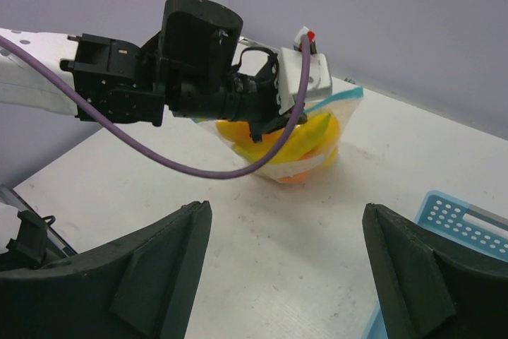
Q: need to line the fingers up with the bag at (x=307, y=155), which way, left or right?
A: Right
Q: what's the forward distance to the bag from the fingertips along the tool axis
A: 0.265 meters
